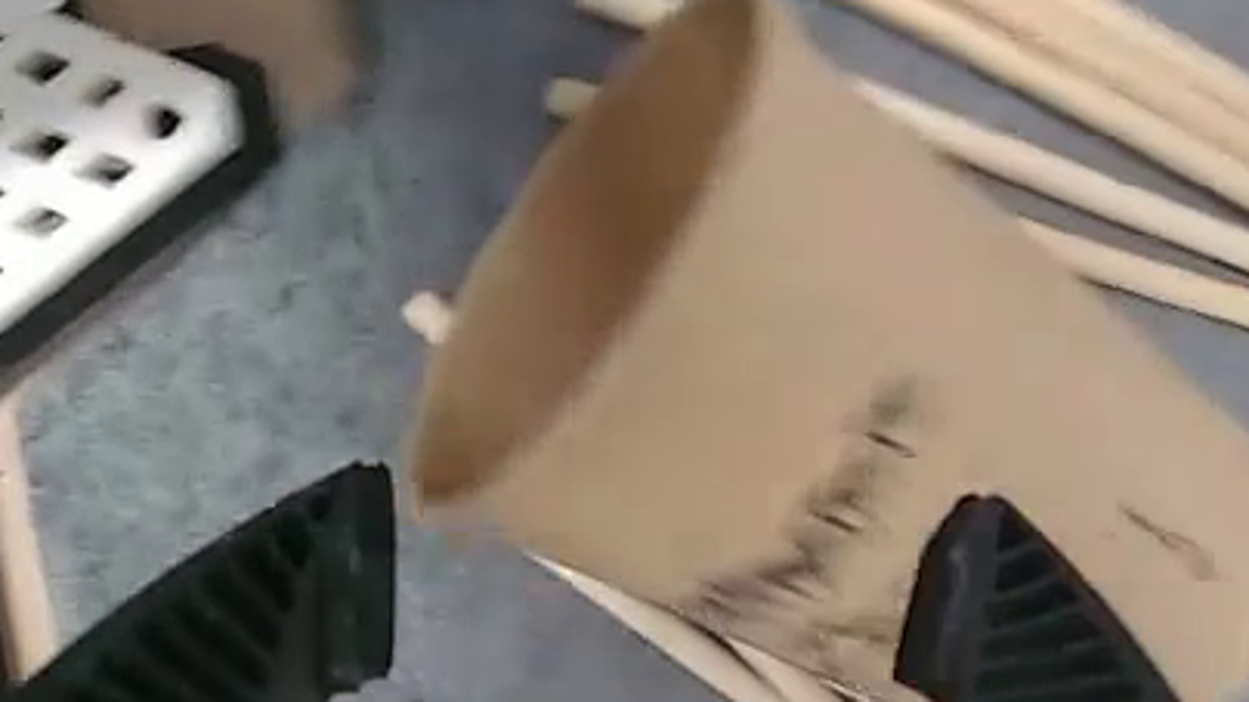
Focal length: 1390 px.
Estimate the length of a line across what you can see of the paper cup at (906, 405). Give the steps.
Real size ≈ 5.9 cm
Edges: (706, 626), (1047, 251)
Apparent size = sqrt((1047 - 706)^2 + (626 - 251)^2) = 507 px
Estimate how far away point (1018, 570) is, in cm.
11.2
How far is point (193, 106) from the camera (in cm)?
18.6
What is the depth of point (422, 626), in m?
0.206
